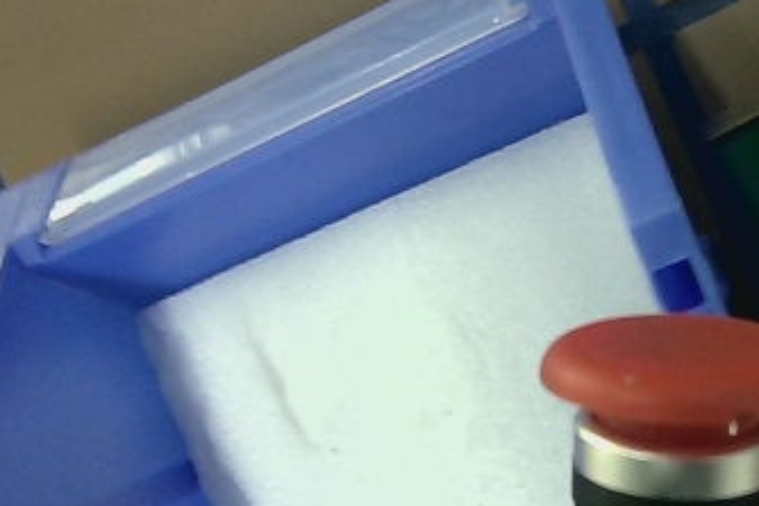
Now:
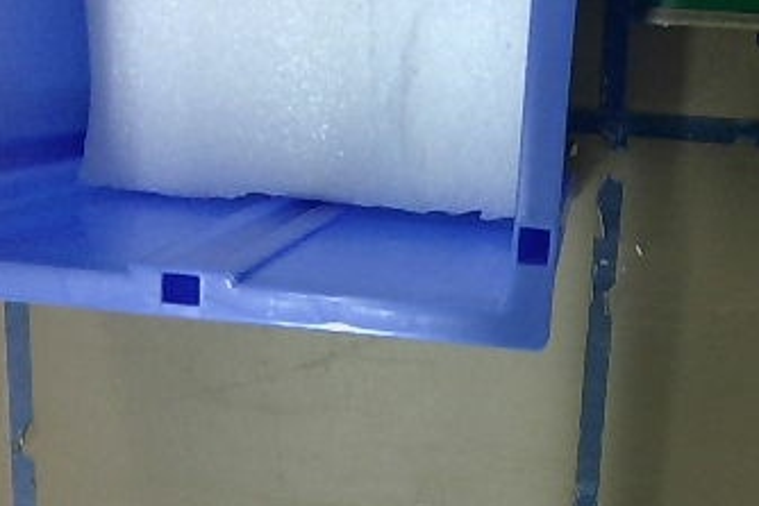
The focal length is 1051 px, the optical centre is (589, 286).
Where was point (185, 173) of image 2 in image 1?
out of view
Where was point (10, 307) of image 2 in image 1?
out of view
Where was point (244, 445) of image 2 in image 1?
out of view
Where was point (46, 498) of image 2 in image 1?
out of view
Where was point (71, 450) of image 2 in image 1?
out of view
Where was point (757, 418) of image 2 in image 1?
out of view
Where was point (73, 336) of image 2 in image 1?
out of view
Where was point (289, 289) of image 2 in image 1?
out of view
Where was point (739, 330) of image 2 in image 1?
out of view
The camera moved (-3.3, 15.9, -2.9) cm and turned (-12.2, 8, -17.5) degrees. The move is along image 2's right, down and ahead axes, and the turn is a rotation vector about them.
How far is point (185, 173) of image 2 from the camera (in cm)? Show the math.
In image 1: out of view, so can't triangulate
Depth by eye ≈ 39.1 cm
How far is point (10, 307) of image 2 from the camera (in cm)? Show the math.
In image 1: out of view, so can't triangulate
Depth by eye ≈ 43.3 cm
